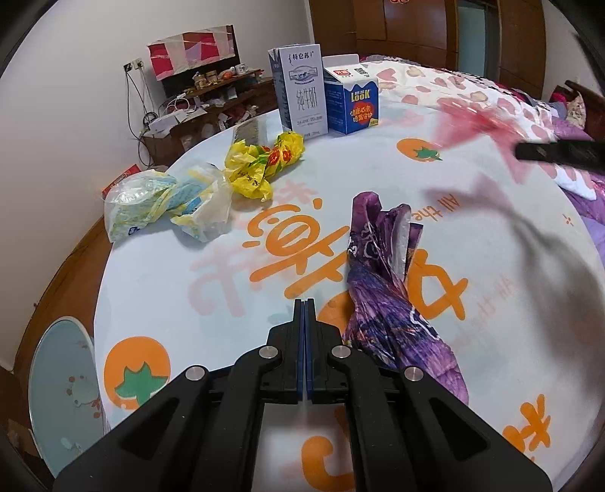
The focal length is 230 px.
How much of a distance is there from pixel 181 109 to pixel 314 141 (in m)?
1.573

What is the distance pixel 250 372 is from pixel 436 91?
1055 millimetres

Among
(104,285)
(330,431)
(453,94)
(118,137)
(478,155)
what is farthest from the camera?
(118,137)

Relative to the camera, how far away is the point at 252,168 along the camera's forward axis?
7.79 inches

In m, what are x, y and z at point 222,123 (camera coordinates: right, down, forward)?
(-0.665, -1.038, 1.659)

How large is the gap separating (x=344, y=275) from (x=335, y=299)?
0.72 inches

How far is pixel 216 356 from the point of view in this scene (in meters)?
0.117

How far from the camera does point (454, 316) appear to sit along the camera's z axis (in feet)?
0.381

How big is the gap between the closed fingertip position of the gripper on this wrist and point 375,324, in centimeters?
4.5

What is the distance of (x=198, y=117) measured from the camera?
140.4 centimetres

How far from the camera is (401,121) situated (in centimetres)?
29.6

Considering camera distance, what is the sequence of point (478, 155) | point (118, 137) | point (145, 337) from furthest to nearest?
point (118, 137) > point (478, 155) > point (145, 337)

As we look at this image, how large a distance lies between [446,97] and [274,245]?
2.984 ft

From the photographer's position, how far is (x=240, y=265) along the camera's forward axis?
0.162 m

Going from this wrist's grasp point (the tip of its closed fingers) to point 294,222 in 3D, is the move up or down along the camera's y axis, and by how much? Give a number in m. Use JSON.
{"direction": "up", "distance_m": 0.056}

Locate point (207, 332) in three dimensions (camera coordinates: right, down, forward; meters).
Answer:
(-0.058, 0.051, 0.128)

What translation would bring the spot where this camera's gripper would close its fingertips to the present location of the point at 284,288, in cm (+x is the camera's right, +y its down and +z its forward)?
(-1.1, -1.0, 1.6)

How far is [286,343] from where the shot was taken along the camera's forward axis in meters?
0.083

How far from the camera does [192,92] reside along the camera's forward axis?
4.423 feet

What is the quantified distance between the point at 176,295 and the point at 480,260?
8.78 inches

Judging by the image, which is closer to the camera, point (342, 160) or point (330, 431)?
point (330, 431)

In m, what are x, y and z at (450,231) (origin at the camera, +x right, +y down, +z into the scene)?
(0.116, -0.014, 0.158)

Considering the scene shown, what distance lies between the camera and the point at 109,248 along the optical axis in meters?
1.165

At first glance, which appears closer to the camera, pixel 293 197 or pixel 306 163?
pixel 293 197

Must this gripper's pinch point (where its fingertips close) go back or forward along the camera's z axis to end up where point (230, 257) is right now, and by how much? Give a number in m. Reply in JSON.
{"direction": "forward", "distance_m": 0.037}

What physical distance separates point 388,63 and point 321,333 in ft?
4.558

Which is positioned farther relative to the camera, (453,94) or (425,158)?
(453,94)
